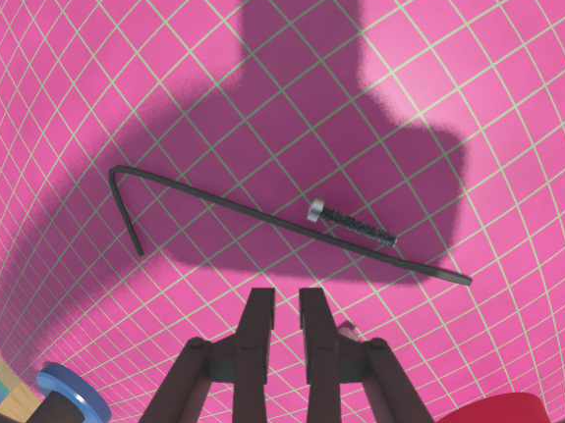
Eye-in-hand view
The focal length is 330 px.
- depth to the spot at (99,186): 16 cm
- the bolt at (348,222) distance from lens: 14 cm
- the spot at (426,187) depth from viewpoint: 13 cm
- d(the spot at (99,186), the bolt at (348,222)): 13 cm
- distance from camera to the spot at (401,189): 13 cm
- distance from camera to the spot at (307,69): 12 cm
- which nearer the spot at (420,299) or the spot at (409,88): the spot at (409,88)
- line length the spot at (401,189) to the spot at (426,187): 1 cm
